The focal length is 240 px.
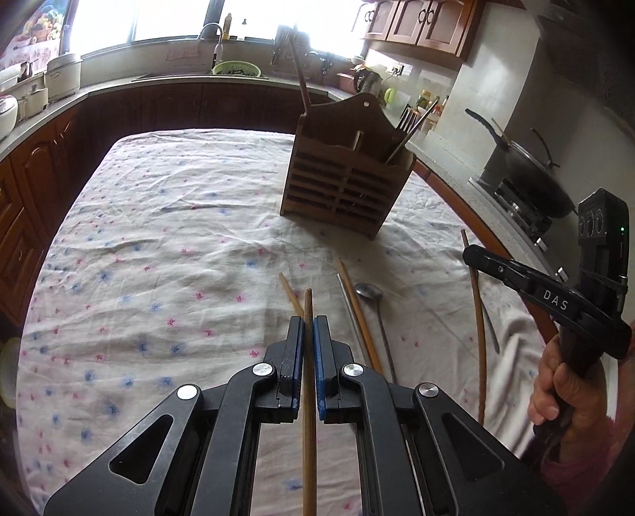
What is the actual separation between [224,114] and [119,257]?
1252 mm

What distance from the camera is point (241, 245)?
27.0cm

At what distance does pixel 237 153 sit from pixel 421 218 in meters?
0.38

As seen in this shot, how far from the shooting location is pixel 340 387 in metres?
0.07

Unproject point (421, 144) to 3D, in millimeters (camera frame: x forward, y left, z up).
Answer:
(748, -420, 422)

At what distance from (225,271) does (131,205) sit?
0.609 ft

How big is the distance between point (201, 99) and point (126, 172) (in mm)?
1034

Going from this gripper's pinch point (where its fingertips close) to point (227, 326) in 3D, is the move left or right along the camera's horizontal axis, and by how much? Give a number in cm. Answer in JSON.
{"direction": "left", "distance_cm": 6.9}

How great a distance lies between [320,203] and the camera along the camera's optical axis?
1.047 feet

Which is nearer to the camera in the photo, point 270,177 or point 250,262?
point 250,262

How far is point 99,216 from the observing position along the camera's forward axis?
0.24 m

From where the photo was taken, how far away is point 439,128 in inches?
35.27

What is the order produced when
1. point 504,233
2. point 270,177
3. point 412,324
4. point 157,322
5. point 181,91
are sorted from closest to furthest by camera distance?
1. point 157,322
2. point 412,324
3. point 270,177
4. point 504,233
5. point 181,91

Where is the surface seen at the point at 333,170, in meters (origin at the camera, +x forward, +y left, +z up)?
(0.280, -0.034, 0.109)

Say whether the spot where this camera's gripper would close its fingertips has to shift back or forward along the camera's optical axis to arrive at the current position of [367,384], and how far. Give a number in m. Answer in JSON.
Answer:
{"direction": "back", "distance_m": 0.064}

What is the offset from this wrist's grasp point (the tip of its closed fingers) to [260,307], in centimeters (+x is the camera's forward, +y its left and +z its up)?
(9.6, 4.2, -0.9)

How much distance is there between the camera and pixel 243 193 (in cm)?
34.5

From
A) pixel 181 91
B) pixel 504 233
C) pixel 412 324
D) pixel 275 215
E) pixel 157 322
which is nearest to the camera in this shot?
pixel 157 322

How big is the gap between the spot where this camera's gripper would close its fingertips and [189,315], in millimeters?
127

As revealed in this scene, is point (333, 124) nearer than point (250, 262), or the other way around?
point (250, 262)

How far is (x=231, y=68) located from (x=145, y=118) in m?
0.66

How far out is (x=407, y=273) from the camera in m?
0.32

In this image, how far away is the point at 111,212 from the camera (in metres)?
0.25

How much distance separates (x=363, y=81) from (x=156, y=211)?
154.4 centimetres

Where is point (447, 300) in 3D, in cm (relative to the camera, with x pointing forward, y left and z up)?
(29.9, -19.8, -5.6)

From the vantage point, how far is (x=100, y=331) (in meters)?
0.16

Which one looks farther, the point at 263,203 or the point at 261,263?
the point at 263,203
